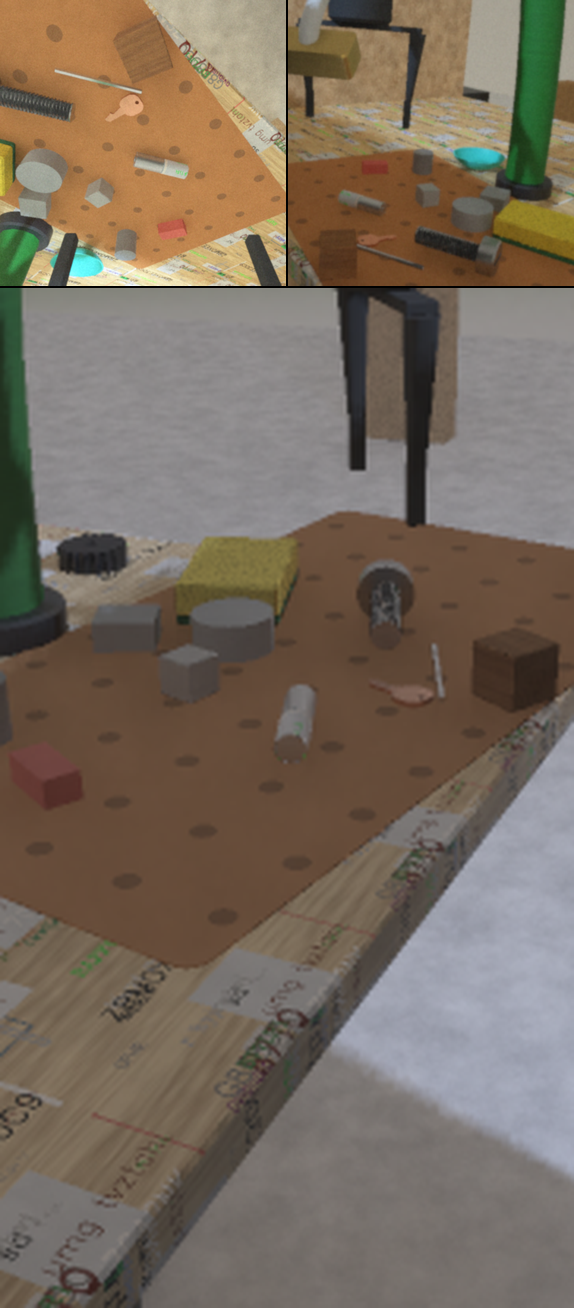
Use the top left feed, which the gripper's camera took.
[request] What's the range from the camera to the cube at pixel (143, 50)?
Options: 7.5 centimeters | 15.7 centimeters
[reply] 15.7 centimeters
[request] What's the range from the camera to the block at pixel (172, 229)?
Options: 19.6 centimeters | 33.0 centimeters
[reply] 33.0 centimeters
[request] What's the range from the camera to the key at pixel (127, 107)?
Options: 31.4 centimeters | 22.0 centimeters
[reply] 22.0 centimeters
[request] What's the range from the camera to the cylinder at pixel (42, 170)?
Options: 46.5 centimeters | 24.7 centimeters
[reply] 24.7 centimeters
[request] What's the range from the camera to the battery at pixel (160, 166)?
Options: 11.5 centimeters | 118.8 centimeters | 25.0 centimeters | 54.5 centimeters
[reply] 25.0 centimeters
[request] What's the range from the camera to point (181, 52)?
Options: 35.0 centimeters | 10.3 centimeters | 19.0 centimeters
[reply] 19.0 centimeters
